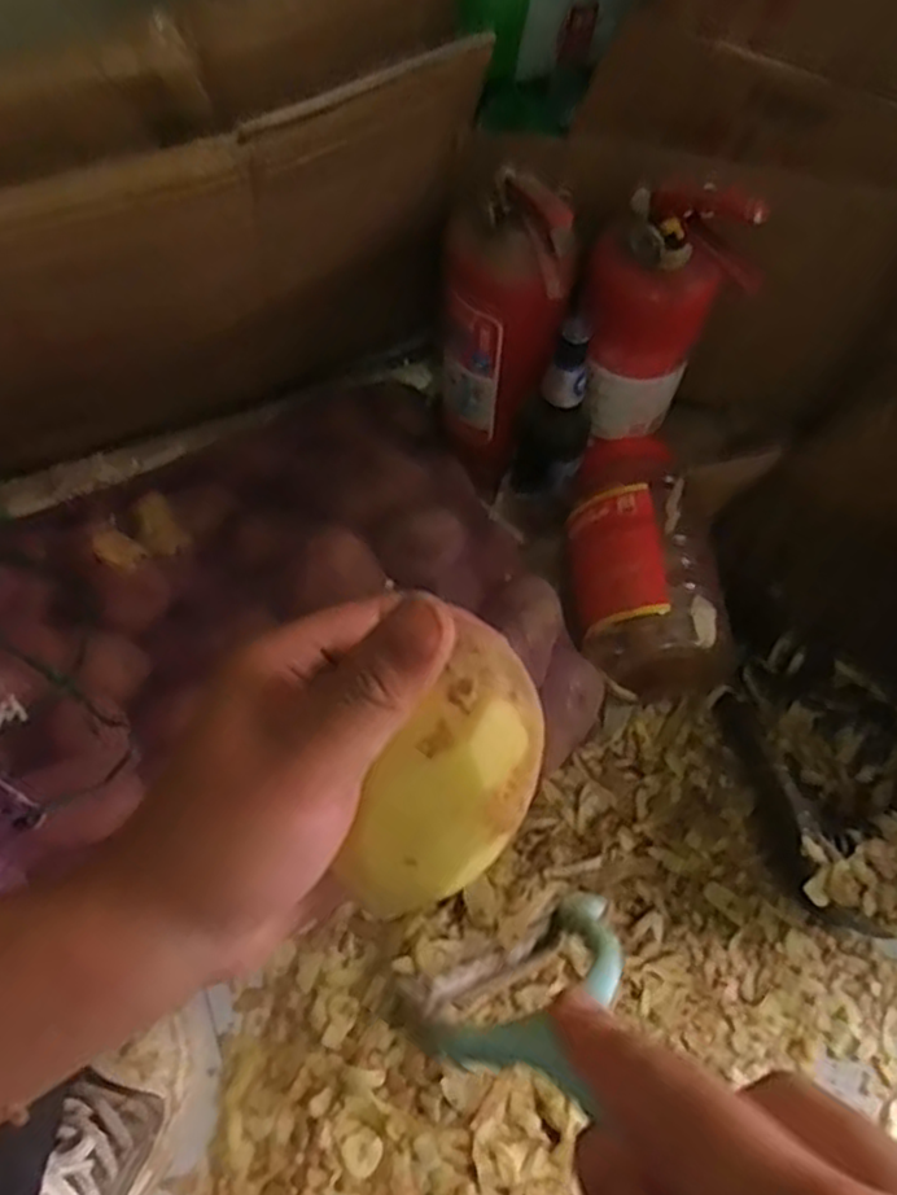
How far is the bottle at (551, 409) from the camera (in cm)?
80.7
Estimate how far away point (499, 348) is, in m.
0.77
